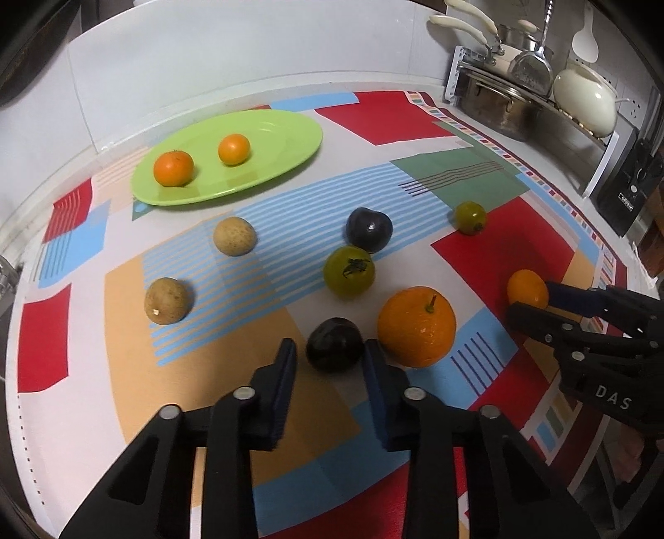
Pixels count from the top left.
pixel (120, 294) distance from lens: 14.1 centimetres
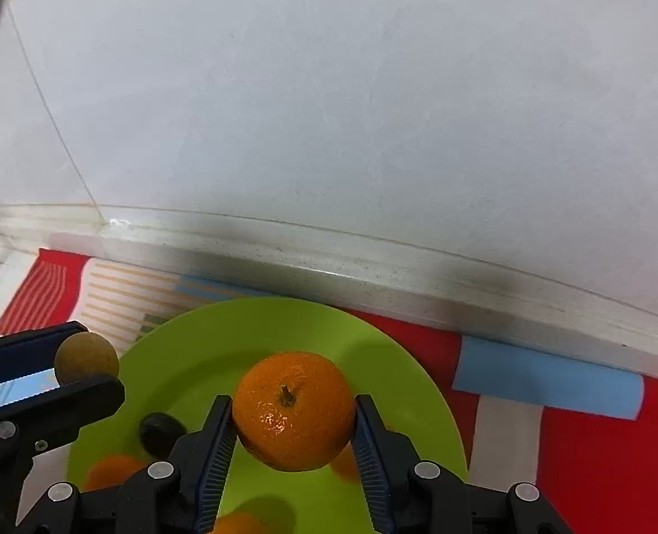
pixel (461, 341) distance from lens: 19.2 centimetres
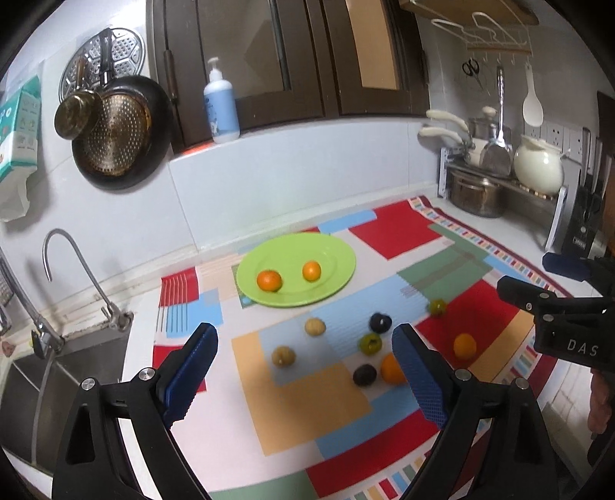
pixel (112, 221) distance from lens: 36.5 centimetres
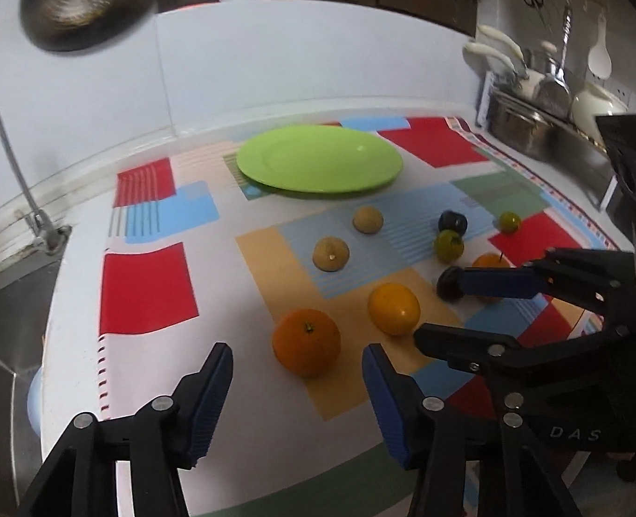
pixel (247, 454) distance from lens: 12.8 centimetres
